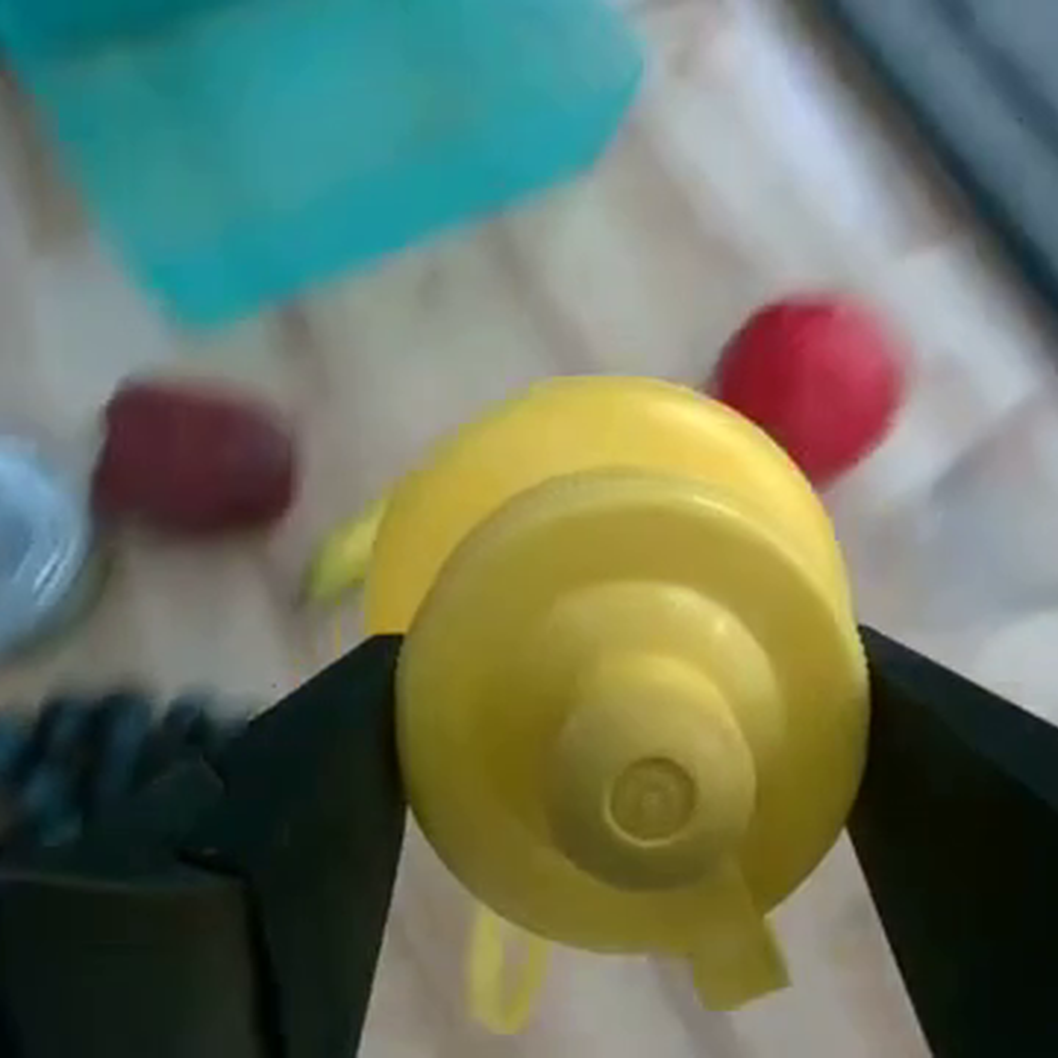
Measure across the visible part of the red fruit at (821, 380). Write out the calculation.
True size ≈ 7.2 cm
Endpoints: (753, 319), (883, 437)
Apparent size = √((883 - 753)² + (437 - 319)²) = 176 px
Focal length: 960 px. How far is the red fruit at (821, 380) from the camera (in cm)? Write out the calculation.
Depth = focal length · true size / apparent size = 960 · 7.2 / 176 = 39.3 cm
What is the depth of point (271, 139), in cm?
47.4
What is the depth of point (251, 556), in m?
0.401
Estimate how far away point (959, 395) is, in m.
0.469
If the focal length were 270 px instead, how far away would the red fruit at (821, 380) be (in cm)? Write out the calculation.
Depth = focal length · true size / apparent size = 270 · 7.2 / 176 = 11.0 cm
